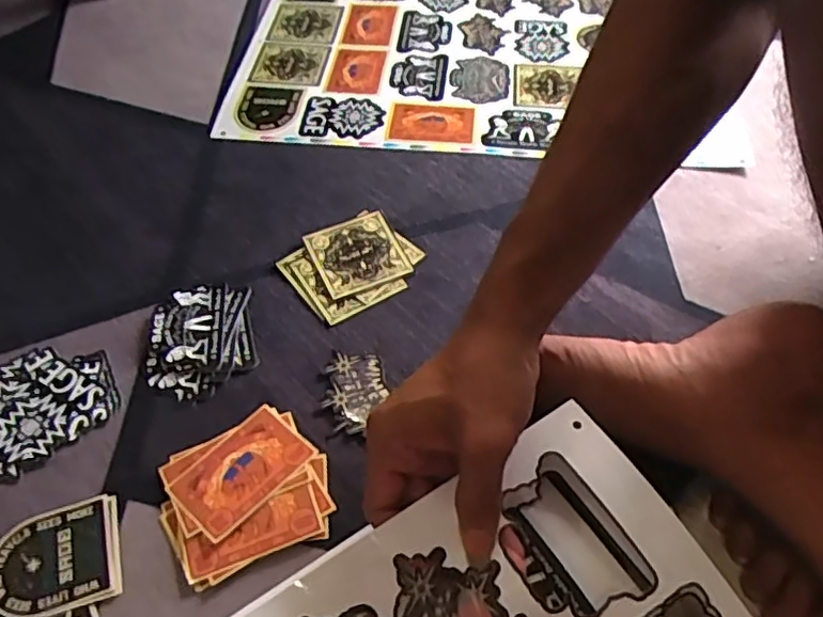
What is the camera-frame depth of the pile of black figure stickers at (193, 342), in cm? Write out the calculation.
Edge pixels: (199, 285), (198, 400)
Physical size across the line of sight ≈ 8.2 cm
Apparent size = √((199 - 198)² + (400 - 285)²) = 115 px
Focal length ≈ 650 px
Distance = focal length · physical size / apparent size = 650 · 8.2 / 115 = 46.3 cm
